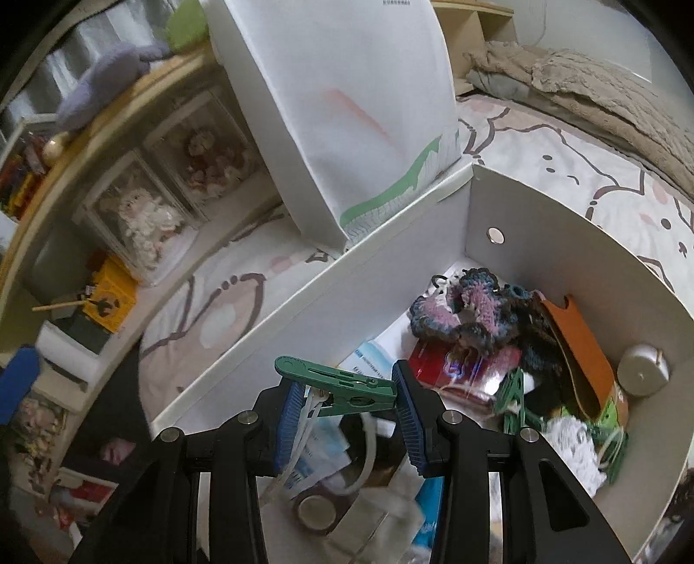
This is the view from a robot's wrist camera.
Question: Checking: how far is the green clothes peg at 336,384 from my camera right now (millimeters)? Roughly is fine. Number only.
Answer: 103

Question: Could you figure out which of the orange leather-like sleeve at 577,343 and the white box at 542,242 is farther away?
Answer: white box

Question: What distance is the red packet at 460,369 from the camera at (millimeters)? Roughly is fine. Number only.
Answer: 188

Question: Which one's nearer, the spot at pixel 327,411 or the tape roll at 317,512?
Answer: spot at pixel 327,411

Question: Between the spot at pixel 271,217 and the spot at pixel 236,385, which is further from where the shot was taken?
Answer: spot at pixel 271,217

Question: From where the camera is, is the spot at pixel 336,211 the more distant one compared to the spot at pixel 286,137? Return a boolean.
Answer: True

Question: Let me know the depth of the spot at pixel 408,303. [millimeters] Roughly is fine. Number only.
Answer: 246

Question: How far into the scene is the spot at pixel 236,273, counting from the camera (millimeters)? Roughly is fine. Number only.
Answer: 340

